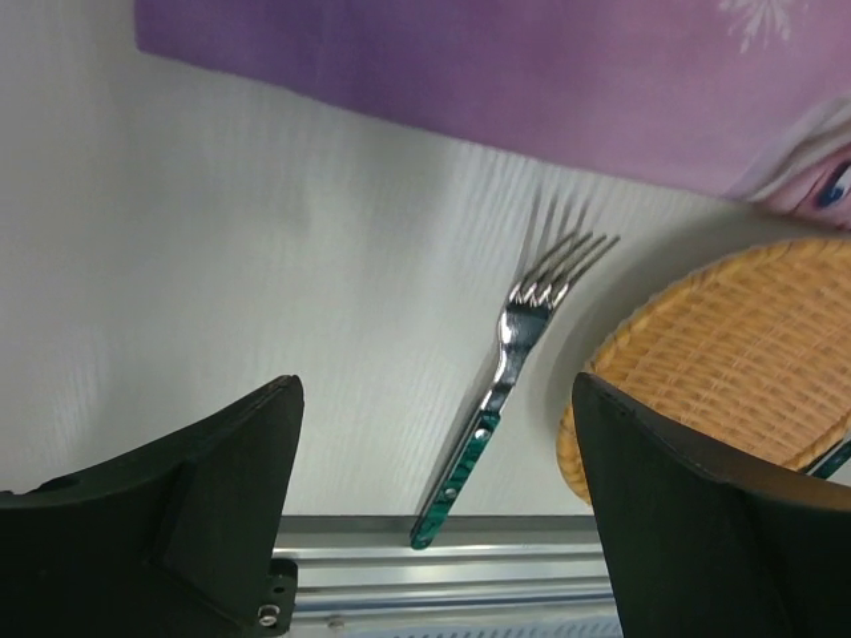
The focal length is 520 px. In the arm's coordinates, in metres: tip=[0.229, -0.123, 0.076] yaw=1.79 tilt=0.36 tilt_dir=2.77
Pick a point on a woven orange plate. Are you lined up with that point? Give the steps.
Woven orange plate: pixel (737, 352)
Spot straight below the gripper: (403, 279)
Gap right in the image ≈ 0.161 m
Gap up in the image ≈ -0.055 m
Image right, in the arm's axes = (cos(yaw), sin(yaw)) = (cos(1.79), sin(1.79)) = (-0.217, 0.976)
Image up, in the arm's axes = (-sin(yaw), cos(yaw)) = (-0.976, -0.217)
Move = gap right * image right + gap up * image up = 0.161 * (-0.217, 0.976) + (-0.055) * (-0.976, -0.217) = (0.019, 0.169) m
Target = tip + move = (0.229, -0.123) + (0.019, 0.169) = (0.248, 0.046) m
Length of the move = sqrt(0.019^2 + 0.169^2) = 0.170 m
Lined up (within 0.02 m)? 0.170 >= 0.02, so no
